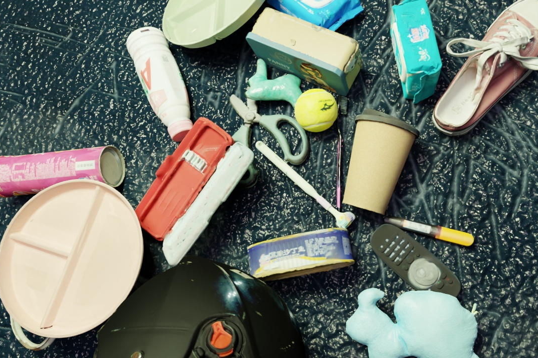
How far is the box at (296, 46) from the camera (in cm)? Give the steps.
Edge pixels: (252, 27), (359, 71)
True size across the line of sight: about 17.8 cm
Size in pixels = sqrt((359 - 252)^2 + (71 - 27)^2) = 116 px
Focal length: about 460 px
Depth = focal length * true size / size in pixels = 460 * 17.8 / 116 = 70.6 cm
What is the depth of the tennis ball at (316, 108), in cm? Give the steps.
Edge pixels: (294, 110), (338, 110)
True size across the line of sight: about 6.6 cm
Size in pixels = 338 - 294 = 44 px
Depth = focal length * true size / size in pixels = 460 * 6.6 / 44 = 69.0 cm
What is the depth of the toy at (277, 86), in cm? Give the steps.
Edge pixels: (249, 77), (297, 99)
True size across the line of sight: about 8.3 cm
Size in pixels = sqrt((297 - 249)^2 + (99 - 77)^2) = 53 px
Depth = focal length * true size / size in pixels = 460 * 8.3 / 53 = 72.0 cm
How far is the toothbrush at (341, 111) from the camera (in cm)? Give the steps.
Edge pixels: (343, 96), (339, 209)
True size across the line of sight: about 17.2 cm
Size in pixels = sqrt((343 - 339)^2 + (209 - 96)^2) = 113 px
Depth = focal length * true size / size in pixels = 460 * 17.2 / 113 = 70.0 cm
